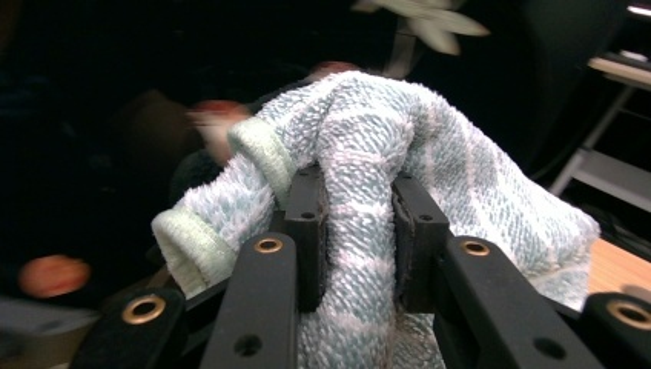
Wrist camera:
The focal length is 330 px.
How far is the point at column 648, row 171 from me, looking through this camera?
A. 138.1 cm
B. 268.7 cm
A

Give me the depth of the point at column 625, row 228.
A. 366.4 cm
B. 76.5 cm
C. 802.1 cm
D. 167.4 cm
D

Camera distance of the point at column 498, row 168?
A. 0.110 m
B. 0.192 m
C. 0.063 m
A

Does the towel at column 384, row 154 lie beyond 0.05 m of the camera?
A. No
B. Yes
B

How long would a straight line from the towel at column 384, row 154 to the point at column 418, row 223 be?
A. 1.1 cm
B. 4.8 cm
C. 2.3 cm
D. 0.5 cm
C

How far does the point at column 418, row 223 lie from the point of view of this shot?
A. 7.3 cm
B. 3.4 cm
A

